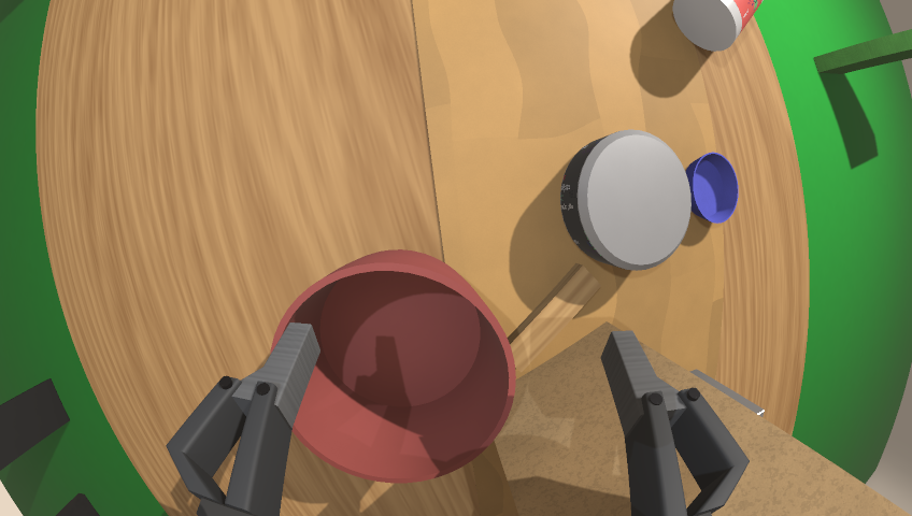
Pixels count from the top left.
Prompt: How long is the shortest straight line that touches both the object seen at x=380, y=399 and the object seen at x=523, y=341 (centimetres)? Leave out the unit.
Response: 0.9

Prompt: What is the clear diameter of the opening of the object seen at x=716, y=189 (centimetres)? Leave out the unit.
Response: 5.0

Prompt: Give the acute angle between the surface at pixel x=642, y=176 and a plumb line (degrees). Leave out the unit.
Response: 90

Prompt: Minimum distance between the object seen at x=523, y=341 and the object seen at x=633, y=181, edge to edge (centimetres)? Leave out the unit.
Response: 0.8

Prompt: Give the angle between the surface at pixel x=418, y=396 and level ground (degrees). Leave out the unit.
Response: 0

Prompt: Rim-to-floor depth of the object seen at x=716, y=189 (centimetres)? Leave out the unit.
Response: 1.3

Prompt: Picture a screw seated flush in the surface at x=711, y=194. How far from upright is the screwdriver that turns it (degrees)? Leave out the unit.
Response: 0

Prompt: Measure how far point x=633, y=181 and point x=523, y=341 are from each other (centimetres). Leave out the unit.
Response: 11.8

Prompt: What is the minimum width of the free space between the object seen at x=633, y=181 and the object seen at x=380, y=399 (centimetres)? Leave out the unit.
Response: 6.9

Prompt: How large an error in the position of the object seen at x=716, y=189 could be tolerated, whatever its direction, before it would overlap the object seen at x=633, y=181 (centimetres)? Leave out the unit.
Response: 1.6

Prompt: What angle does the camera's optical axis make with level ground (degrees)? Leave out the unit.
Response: 81

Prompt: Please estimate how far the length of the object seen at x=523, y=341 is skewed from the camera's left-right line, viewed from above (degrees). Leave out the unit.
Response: 47

